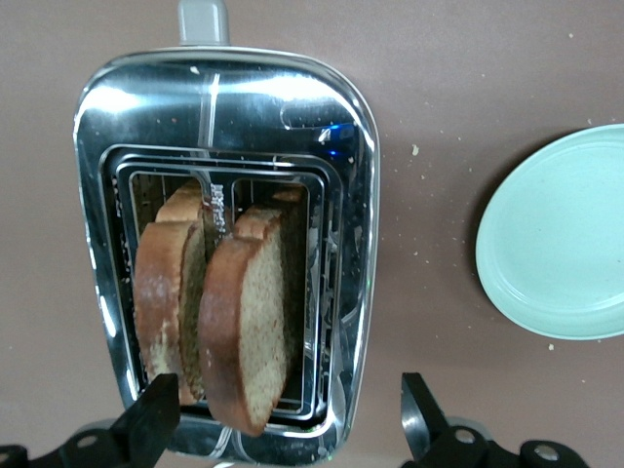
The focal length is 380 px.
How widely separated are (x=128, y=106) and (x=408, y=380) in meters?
0.168

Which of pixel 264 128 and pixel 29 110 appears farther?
pixel 29 110

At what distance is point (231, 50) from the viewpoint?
16.4cm

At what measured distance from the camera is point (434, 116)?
32.6cm

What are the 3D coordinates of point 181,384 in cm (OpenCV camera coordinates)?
(-6.2, 6.7, 17.3)

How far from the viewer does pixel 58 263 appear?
1.399 ft

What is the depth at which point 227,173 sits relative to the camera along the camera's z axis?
177 mm

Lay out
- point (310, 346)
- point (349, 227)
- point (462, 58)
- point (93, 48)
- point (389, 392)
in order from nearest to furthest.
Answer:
point (349, 227)
point (310, 346)
point (462, 58)
point (93, 48)
point (389, 392)

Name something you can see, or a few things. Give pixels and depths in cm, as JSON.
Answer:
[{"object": "shiny chrome toaster", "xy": [234, 109], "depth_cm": 16.5}]

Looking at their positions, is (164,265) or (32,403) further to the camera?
(32,403)

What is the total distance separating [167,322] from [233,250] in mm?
41

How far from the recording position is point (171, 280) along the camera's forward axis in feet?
0.516

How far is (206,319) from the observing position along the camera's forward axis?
15.7 centimetres

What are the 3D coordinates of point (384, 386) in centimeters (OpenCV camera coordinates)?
(8.0, 17.2, 43.6)

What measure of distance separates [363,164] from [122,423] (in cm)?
13.2

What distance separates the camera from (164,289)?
0.517ft

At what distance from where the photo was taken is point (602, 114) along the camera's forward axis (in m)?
0.310

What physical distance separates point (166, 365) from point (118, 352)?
7.3cm
